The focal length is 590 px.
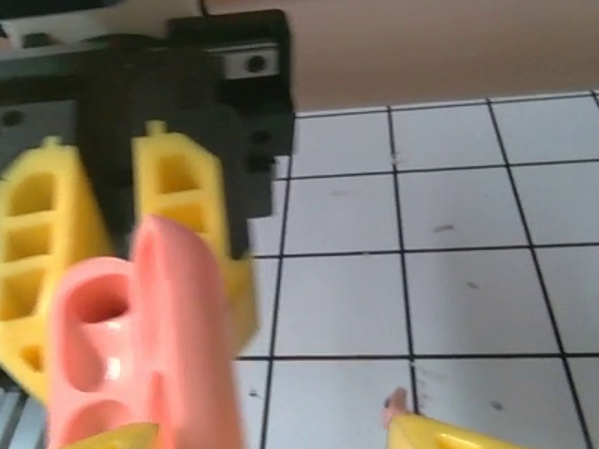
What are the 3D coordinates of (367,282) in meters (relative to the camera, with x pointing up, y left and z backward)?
(-0.046, -0.053, -0.473)

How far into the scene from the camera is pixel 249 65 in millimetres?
165

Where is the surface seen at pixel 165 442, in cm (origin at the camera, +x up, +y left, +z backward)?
(-3.5, 2.2, -9.4)

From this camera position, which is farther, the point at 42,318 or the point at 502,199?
the point at 502,199

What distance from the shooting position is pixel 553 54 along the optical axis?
2.191ft

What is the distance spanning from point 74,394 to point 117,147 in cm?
7.5

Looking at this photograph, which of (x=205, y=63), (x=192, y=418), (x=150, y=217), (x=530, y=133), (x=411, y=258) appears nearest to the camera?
(x=192, y=418)

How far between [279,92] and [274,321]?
0.304m

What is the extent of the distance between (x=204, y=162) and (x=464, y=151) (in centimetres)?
47.0

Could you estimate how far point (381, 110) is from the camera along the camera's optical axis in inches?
24.93

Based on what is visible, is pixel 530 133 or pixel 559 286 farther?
pixel 530 133

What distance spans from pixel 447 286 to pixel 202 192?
355 millimetres

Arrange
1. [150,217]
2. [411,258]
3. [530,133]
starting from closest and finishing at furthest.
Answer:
[150,217] < [411,258] < [530,133]

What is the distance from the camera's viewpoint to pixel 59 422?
10.9 cm

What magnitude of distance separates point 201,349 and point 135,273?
31 mm

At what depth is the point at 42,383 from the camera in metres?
0.120

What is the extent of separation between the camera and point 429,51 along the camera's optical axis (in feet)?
2.206

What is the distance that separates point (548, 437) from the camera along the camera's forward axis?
370 mm

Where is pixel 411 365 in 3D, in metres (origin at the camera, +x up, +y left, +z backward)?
(-0.099, -0.077, -0.417)

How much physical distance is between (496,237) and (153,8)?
39.4cm

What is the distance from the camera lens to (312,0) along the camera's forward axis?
0.637 metres

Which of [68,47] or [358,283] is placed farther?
[358,283]

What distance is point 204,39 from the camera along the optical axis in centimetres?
16.0
